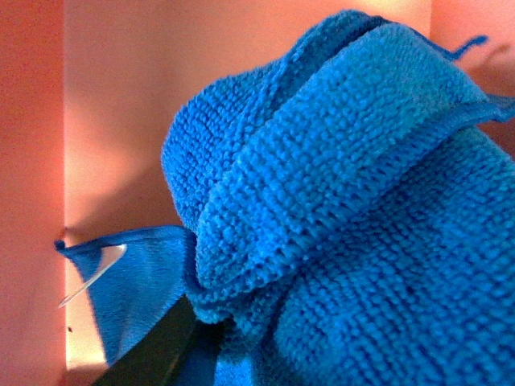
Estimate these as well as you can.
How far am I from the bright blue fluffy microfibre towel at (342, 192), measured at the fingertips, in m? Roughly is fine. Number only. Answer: 0.05
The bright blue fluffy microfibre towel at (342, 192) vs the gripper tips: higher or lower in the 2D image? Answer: higher
